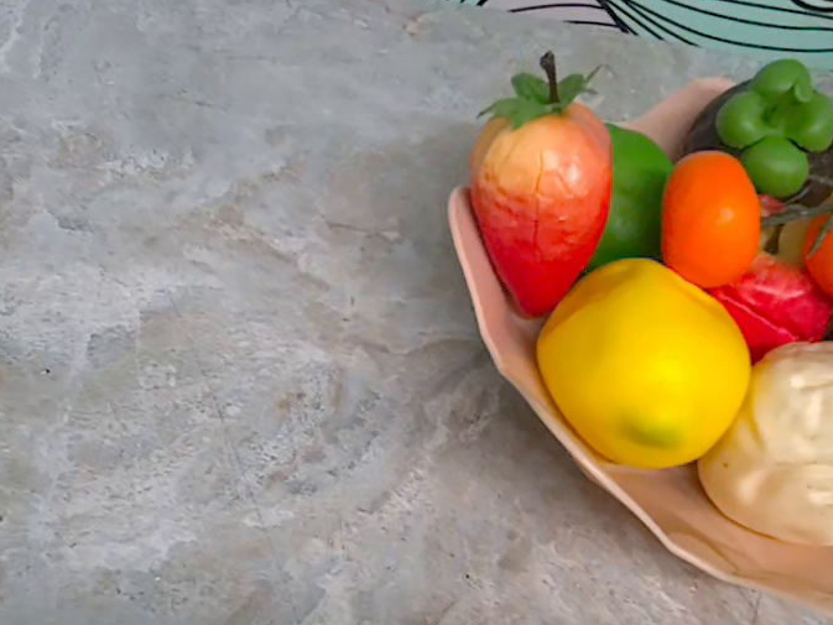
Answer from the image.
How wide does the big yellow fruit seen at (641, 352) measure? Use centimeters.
6.6 centimeters or so.
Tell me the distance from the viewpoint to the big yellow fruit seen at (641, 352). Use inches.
It's roughly 10.4 inches from the lens.
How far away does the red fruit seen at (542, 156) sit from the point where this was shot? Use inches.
Estimated at 10.8 inches.
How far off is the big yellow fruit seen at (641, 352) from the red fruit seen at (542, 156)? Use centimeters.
6.8 centimeters
